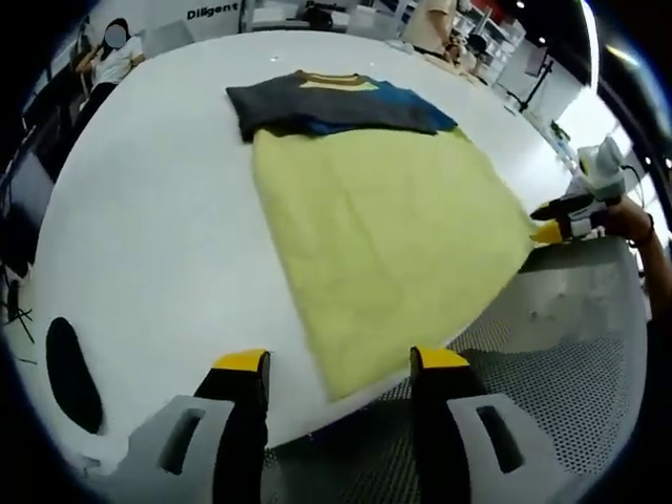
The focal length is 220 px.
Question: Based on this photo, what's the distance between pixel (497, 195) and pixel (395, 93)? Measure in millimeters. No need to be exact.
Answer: 254

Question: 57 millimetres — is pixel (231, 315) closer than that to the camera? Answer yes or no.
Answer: no

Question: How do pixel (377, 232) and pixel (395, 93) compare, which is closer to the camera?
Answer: pixel (377, 232)

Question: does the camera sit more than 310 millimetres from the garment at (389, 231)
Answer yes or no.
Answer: no

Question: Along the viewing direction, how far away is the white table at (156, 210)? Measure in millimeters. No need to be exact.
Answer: 142

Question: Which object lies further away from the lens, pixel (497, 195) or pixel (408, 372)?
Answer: pixel (497, 195)

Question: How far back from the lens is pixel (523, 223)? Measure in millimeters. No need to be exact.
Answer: 256

